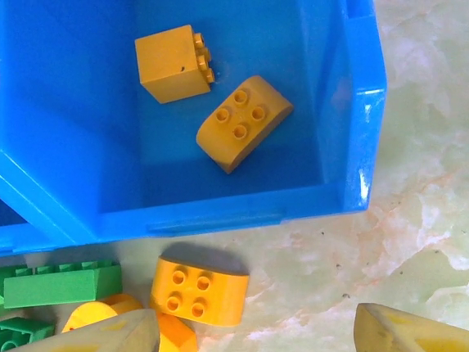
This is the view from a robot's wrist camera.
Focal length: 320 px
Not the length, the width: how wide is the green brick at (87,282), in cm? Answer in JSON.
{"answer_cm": 2.4}
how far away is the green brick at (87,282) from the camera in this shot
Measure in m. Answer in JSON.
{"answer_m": 0.195}
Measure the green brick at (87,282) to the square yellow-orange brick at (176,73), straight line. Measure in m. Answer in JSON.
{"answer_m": 0.141}
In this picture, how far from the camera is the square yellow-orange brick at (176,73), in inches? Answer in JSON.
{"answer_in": 7.8}
